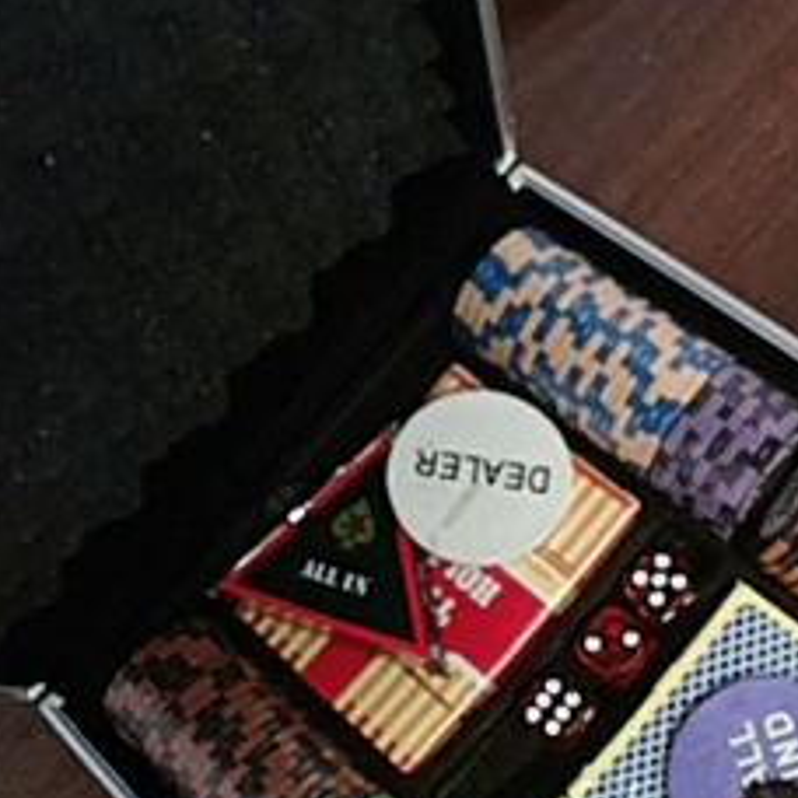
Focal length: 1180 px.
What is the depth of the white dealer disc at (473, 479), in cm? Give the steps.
Actual size ≈ 4.6 cm
Edge pixels: (390, 479), (572, 479)
Size in pixels = 572 - 390 = 182 px
Distance = focal length × actual size / size in pixels = 1180 × 4.6 / 182 = 29.8 cm
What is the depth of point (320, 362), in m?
0.318
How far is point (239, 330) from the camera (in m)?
0.294
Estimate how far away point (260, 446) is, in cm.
31.2
